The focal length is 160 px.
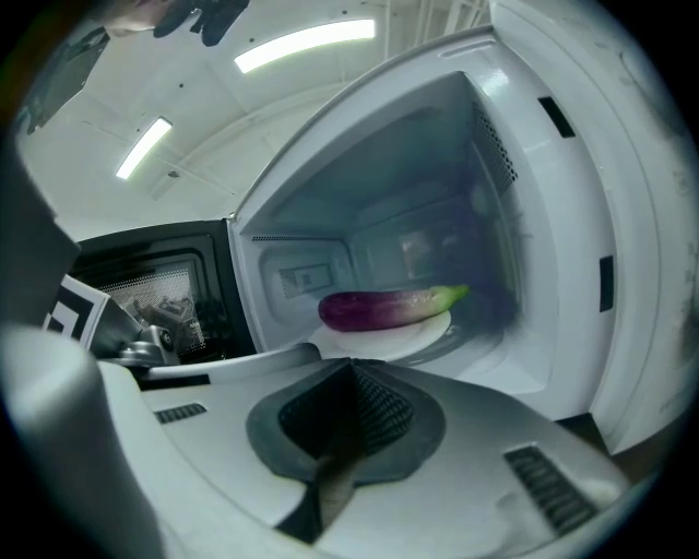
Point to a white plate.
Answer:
[425, 332]

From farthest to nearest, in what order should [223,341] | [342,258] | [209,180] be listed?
[209,180]
[342,258]
[223,341]

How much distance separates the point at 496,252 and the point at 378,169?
0.467 ft

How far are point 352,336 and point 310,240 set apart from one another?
8.36 inches

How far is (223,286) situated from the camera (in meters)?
0.188

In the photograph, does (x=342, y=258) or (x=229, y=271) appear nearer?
(x=229, y=271)

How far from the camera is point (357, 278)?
407mm

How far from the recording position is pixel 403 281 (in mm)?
352

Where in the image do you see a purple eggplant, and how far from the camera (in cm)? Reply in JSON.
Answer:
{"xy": [383, 308], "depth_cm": 15.3}

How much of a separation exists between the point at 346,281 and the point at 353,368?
0.302m

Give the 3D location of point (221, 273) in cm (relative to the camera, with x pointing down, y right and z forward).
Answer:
(-0.4, -17.4, 18.7)

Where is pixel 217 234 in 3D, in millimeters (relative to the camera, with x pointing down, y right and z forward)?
(-58, -183, 187)

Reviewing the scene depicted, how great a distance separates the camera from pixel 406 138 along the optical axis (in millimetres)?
101

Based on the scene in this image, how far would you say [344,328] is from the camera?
0.170m

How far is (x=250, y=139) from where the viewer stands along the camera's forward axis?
78.44 inches

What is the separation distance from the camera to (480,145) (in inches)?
3.15

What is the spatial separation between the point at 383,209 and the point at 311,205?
0.469 ft

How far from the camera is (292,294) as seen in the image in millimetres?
282

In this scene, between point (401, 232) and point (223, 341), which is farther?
point (401, 232)
